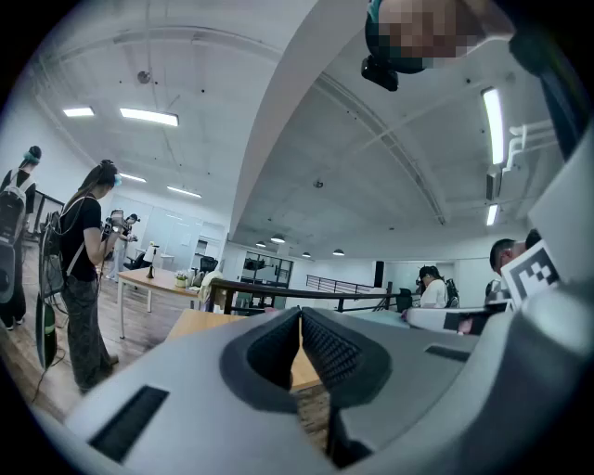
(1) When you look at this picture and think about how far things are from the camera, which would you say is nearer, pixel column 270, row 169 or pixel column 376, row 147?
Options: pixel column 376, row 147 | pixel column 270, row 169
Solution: pixel column 376, row 147
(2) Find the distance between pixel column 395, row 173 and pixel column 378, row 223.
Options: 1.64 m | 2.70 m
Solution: 2.70 m
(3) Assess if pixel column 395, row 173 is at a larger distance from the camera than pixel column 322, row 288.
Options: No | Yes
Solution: No
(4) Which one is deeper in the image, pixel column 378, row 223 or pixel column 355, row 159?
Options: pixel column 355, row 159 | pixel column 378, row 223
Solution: pixel column 378, row 223
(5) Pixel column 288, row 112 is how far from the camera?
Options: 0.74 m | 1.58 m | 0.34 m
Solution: 0.74 m
